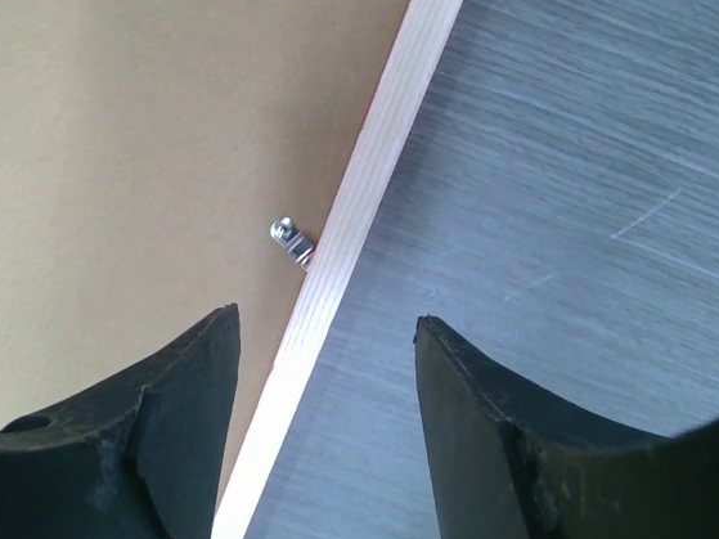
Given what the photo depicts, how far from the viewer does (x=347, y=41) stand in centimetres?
17.7

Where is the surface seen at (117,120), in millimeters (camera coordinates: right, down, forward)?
(-83, -51, 185)

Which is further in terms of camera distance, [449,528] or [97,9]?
[97,9]

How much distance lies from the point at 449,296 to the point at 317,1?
4.51 inches

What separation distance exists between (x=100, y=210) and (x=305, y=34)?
95 millimetres

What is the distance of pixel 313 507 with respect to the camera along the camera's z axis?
0.824 ft

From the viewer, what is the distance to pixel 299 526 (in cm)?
25.5

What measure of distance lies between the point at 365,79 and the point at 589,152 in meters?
0.08

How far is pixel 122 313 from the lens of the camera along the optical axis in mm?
210

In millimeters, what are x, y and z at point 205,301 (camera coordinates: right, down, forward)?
(-59, 12, 209)

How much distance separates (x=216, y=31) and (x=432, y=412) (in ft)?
0.45

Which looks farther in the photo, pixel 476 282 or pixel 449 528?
pixel 476 282

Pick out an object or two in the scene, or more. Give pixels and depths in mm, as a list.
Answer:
- rail (390, 116): 175 mm
- small metal clip (293, 239): 200 mm

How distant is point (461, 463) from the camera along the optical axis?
9.5 cm

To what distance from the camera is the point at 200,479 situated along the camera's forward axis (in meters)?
0.11

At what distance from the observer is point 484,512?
81mm

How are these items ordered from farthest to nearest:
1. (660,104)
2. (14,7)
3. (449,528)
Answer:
(660,104)
(14,7)
(449,528)

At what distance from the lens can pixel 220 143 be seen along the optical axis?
0.618 ft
